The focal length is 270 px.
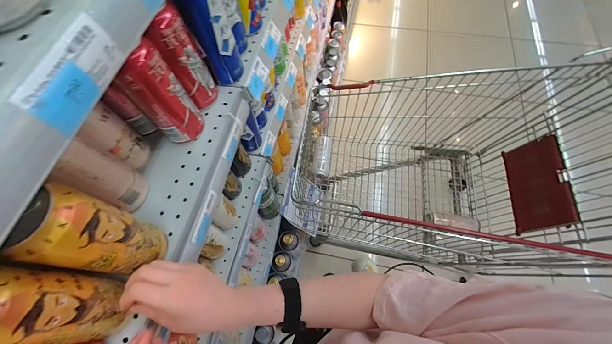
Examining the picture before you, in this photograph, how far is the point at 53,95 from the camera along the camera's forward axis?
172 mm

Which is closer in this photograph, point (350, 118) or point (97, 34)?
point (97, 34)

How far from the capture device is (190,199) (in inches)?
15.13

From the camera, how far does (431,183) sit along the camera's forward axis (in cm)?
100.4

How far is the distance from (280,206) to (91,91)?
2.509 feet

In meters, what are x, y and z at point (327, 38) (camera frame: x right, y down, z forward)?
(0.117, -0.715, 1.428)

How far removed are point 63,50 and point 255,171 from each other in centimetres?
50.5

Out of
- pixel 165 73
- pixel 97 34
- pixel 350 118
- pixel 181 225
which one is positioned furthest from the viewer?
pixel 350 118

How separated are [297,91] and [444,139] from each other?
1.855ft

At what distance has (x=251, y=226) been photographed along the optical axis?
0.632 m

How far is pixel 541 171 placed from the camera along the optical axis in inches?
28.29

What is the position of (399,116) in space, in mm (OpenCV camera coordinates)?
(313, -187, 896)

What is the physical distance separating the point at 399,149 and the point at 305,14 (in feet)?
1.949

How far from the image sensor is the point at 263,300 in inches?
12.80

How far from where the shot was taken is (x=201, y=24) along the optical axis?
1.272ft

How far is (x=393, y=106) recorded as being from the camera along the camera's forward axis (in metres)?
0.858

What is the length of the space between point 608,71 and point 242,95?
819 millimetres

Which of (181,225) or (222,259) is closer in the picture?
(181,225)

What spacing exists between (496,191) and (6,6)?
106.2 cm

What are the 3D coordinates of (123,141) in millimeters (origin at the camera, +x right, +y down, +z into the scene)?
(-248, -41, 363)

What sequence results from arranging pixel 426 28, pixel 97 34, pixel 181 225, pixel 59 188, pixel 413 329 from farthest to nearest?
pixel 426 28
pixel 181 225
pixel 413 329
pixel 59 188
pixel 97 34

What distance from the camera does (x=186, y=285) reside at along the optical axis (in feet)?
0.969

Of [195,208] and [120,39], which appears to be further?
[195,208]
